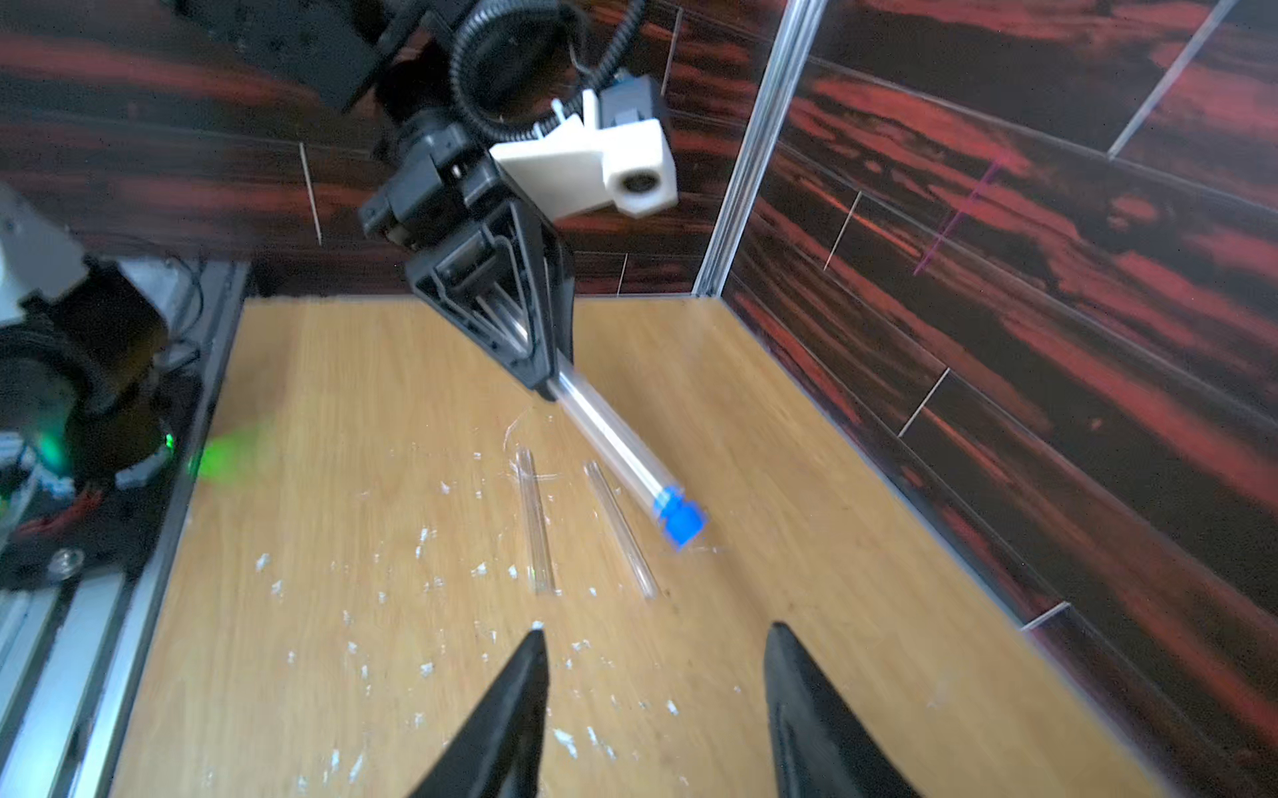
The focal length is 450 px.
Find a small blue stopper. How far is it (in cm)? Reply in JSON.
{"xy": [681, 517], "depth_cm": 18.2}
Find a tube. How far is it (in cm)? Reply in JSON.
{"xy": [632, 461], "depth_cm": 19.2}
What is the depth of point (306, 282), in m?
0.636
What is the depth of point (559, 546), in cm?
41.2
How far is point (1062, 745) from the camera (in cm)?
38.7
